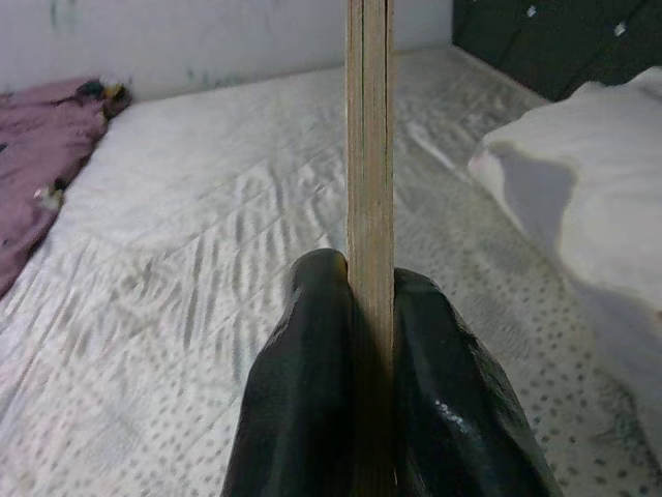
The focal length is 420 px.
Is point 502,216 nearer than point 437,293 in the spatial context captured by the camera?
No

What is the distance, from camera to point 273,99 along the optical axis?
1171 millimetres

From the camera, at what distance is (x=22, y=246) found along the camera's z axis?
736 mm

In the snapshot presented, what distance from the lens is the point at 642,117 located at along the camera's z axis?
0.51 metres

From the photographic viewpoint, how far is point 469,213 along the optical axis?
2.220ft

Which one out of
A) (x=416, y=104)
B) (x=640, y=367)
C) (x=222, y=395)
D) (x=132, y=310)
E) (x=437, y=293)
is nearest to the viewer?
(x=437, y=293)

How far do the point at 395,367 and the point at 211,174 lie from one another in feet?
2.85

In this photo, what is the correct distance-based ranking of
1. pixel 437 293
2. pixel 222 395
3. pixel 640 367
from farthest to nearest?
pixel 222 395
pixel 640 367
pixel 437 293

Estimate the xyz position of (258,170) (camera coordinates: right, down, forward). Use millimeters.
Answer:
(-155, -162, 872)

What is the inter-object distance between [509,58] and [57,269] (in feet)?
3.55

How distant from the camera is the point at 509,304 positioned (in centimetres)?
52.4

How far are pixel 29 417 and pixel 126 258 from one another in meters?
0.28

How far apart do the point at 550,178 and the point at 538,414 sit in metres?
0.28

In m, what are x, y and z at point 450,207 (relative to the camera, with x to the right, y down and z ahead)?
(0.194, -0.068, 0.695)

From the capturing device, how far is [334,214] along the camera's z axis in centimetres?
71.9

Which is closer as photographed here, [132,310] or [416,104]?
[132,310]

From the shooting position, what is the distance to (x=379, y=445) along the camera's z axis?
7.7 cm

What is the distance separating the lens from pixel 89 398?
495 millimetres

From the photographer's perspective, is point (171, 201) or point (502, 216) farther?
point (171, 201)

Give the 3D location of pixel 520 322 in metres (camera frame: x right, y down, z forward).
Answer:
(0.224, 0.088, 0.502)

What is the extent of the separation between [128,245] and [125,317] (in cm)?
17.9

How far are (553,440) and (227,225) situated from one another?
0.56 meters

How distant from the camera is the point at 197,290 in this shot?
615 mm
